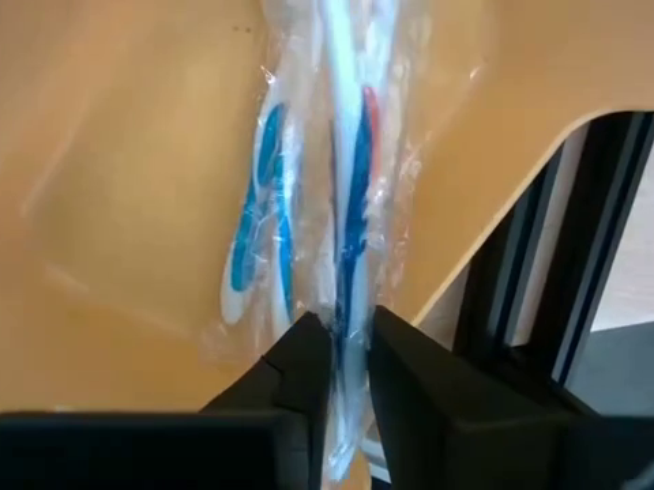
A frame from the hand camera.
the camera and the point at <359, 199> less than 200 mm apart? Write 1 for yes and 0 for no.
1

what is distance between the point at <162, 219> and the point at <577, 41>
In mm, please. Roughly is fine.
Estimated: 158 mm.

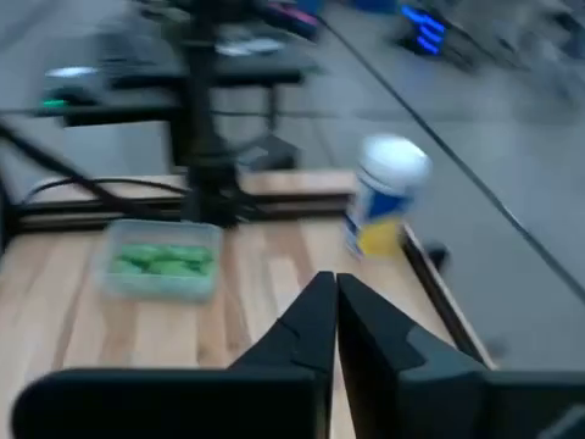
the camera and the point at <512, 228> less than 2000 mm apart? Write 1 for yes and 0 for no.
0

what is distance between the point at <512, 228> and the point at <59, 96>
In mm, please. Roughly is fine.
Estimated: 2421 mm.

